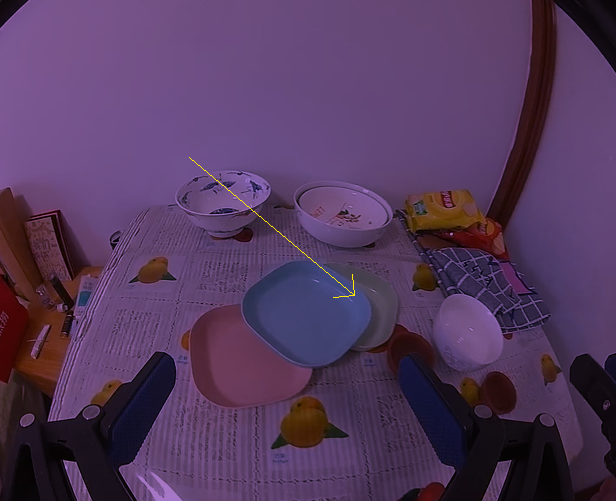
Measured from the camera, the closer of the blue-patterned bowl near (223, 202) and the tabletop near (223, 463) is the tabletop.
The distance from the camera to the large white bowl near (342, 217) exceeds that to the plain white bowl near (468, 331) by 220 millimeters.
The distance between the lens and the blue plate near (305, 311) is 337 millimeters.
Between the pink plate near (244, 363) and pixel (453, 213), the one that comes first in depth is the pink plate near (244, 363).
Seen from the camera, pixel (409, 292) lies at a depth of 442 millimeters.
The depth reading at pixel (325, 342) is 302 millimeters.
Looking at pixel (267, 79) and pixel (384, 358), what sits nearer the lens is pixel (384, 358).
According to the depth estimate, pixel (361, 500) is 186 millimeters from the camera.
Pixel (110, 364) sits 260 millimeters from the camera.
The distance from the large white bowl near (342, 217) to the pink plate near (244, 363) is 377 millimeters.
